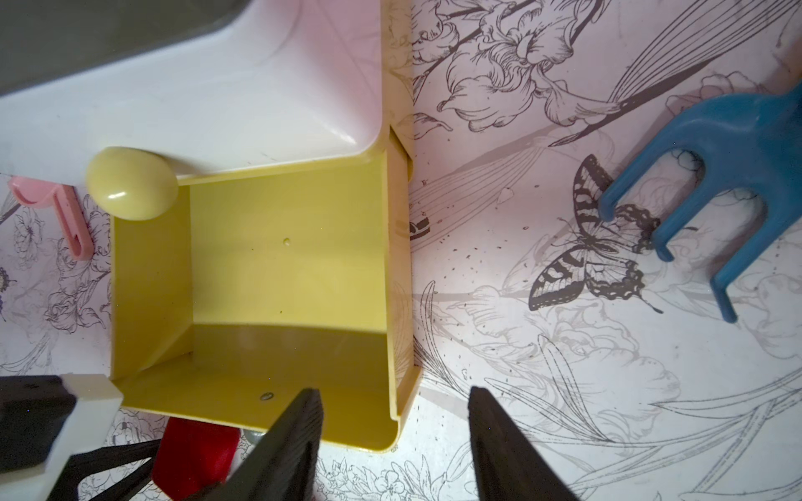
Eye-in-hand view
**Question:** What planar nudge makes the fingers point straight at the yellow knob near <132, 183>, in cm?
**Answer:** 10.5 centimeters left, 5.8 centimeters up.

